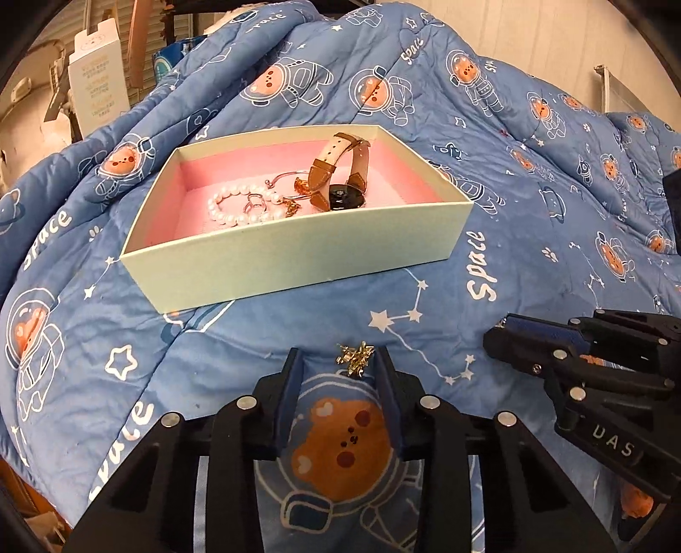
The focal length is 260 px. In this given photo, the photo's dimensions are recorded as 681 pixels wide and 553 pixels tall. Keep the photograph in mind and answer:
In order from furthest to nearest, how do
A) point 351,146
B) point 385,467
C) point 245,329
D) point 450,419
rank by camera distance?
point 351,146 → point 245,329 → point 385,467 → point 450,419

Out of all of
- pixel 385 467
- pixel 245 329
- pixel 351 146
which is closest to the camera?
pixel 385 467

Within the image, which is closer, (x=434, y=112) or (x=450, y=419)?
(x=450, y=419)

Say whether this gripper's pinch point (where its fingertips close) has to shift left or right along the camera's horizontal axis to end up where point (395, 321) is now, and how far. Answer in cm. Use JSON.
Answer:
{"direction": "right", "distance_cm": 3.0}

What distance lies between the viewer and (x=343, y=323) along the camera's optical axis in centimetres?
13.6

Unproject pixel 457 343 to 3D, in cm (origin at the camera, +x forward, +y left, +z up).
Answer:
(13.4, -6.6, -3.2)

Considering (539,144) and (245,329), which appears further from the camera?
(539,144)

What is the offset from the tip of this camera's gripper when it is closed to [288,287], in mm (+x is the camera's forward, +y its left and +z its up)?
(15, 29, 34)

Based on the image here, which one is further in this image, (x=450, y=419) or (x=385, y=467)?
(x=385, y=467)

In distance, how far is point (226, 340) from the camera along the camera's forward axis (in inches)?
4.86

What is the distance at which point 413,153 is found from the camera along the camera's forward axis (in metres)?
0.181

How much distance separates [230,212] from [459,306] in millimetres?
182

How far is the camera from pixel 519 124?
0.334 metres

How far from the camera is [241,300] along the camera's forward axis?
0.139 m

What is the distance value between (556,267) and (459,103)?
32.8 cm

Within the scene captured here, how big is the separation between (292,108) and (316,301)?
10.55 inches

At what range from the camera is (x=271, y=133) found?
0.201 m

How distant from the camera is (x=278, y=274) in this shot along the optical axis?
0.136 meters

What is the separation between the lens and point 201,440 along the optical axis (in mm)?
62

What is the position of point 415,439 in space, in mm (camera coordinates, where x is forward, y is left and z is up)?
(65, -22, -45)

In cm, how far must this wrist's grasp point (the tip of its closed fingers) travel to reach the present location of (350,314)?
2.2

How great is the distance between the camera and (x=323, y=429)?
10.0 cm

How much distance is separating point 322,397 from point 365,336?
1.54 inches

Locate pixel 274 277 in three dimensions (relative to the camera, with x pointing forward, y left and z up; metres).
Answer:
(0.137, 0.035, 0.005)

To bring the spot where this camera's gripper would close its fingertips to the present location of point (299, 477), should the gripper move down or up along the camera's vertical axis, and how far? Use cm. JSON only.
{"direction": "down", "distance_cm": 4.3}

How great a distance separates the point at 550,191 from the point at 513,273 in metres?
0.218

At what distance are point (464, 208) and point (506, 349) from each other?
85mm
